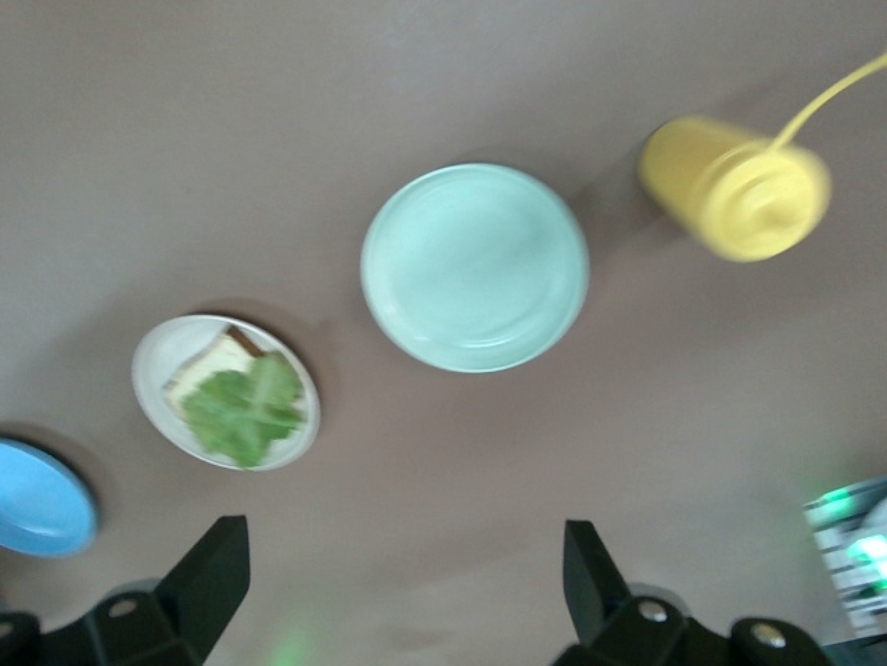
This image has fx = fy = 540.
[request] When adding a border on one side to centre the lettuce leaf, which side is left without a border, right or left?
Options: right | left
[reply] right
[request] Which half, top or bottom, does the lettuce leaf occupy after the frame is given a three-quarter turn anticlockwise?
Options: top | bottom
[reply] top
